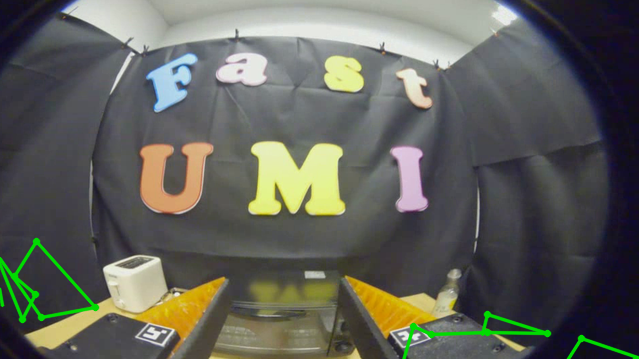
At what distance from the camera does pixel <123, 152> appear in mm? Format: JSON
{"value_mm": 643}

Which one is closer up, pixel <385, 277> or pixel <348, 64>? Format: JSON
{"value": "pixel <385, 277>"}

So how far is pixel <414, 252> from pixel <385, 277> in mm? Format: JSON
{"value_mm": 169}

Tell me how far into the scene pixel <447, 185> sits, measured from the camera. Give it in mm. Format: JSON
{"value_mm": 873}

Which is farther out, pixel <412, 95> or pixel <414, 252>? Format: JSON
{"value": "pixel <412, 95>"}

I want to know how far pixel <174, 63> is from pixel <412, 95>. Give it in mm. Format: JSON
{"value_mm": 1224}

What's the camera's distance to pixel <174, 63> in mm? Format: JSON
{"value_mm": 776}

